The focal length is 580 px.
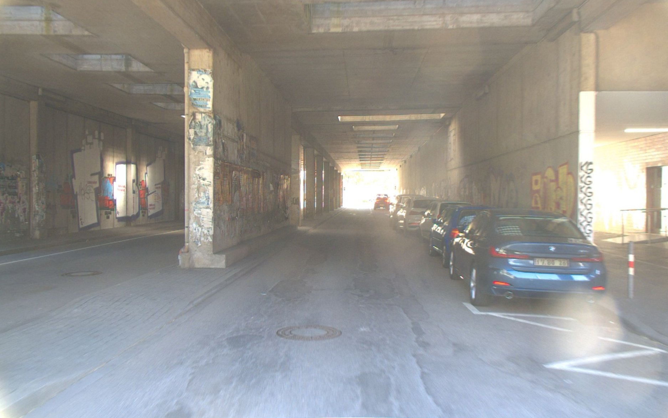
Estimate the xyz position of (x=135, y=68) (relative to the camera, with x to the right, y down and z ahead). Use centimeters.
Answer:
(-580, -389, 1680)

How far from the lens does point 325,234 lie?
77.4ft

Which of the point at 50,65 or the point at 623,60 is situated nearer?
the point at 623,60

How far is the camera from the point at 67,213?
73.5ft

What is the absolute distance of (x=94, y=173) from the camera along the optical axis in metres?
24.6

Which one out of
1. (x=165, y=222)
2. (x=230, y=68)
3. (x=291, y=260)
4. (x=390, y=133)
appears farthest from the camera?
(x=390, y=133)

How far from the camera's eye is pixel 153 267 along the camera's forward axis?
1297cm

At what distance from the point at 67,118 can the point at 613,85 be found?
1937 cm

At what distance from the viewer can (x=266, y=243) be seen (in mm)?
16318

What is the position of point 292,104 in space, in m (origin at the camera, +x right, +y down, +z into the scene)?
(-1.71, -4.06, 23.56)

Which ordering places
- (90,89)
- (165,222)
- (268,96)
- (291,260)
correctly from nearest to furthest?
(291,260) < (268,96) < (90,89) < (165,222)

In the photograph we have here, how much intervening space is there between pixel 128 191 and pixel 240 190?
1589 cm

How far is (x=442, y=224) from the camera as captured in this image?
48.2ft

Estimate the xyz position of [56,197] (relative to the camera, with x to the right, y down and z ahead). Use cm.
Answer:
(-1033, -41, 2147)

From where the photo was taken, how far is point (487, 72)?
18070mm

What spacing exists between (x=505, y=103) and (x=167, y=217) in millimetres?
22544

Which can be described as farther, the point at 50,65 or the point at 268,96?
the point at 268,96

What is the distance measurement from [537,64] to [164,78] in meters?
10.7

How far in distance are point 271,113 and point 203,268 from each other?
8.32 metres

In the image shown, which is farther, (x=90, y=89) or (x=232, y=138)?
(x=90, y=89)

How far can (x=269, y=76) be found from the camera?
18059mm

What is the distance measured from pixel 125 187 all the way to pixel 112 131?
2.76 meters

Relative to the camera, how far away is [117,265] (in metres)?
13.4
